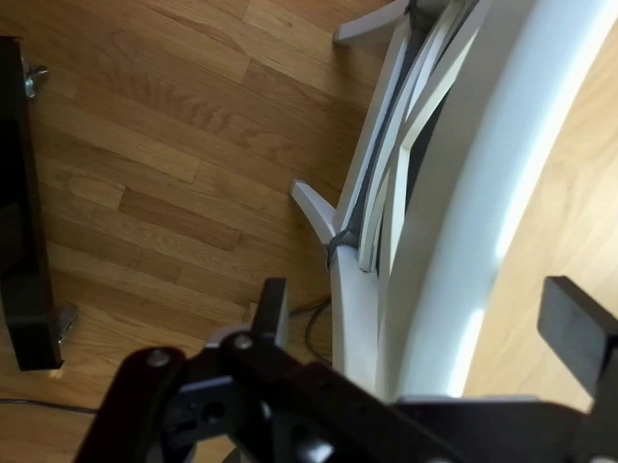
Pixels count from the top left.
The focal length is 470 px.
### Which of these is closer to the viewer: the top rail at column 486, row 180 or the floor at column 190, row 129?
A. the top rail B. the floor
A

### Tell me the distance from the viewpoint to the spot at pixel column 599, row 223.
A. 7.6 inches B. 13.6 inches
B

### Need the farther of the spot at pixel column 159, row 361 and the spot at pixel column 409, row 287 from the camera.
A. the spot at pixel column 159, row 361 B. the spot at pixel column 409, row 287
B

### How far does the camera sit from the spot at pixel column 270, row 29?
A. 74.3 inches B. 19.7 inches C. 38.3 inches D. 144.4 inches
C

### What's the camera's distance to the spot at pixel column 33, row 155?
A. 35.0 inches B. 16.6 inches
A

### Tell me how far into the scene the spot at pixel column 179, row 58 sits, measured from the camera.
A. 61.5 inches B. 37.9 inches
B

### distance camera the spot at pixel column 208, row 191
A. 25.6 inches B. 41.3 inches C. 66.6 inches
B

